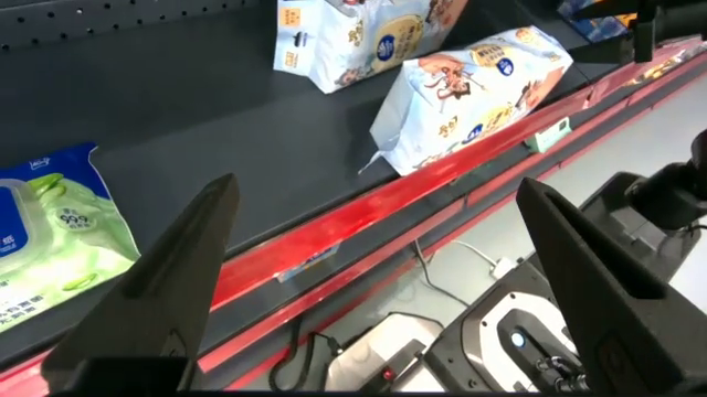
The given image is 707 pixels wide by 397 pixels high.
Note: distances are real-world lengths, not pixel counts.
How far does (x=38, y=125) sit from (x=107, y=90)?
67mm

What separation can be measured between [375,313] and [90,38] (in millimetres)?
1050

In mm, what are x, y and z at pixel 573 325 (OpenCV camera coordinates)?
(59, 32, 97)

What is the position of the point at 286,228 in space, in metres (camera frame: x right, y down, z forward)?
(-0.062, 0.022, 0.347)

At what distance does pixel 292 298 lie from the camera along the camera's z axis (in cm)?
72.6

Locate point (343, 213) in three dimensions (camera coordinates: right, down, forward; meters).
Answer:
(-0.009, 0.007, 0.368)

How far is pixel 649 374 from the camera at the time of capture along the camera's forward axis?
0.233ft

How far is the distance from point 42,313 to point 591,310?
0.341 metres

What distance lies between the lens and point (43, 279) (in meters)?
0.236

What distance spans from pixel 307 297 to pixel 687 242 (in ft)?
2.052

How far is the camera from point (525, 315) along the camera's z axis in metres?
0.451

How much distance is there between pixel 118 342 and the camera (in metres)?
0.069

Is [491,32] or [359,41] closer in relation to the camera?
[359,41]

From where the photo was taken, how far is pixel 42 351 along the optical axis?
0.863 feet

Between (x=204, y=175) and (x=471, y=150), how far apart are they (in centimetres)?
30.4

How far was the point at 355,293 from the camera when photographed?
1.168m

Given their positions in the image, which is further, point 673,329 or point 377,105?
point 377,105

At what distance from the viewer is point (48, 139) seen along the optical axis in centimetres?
32.9

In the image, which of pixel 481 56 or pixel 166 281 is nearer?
pixel 166 281

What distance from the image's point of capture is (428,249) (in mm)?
1313

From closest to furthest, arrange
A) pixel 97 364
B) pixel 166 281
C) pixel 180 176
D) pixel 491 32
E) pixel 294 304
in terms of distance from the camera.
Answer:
1. pixel 97 364
2. pixel 166 281
3. pixel 180 176
4. pixel 491 32
5. pixel 294 304

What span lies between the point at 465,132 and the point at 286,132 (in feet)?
0.612

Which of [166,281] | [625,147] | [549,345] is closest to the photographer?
[166,281]
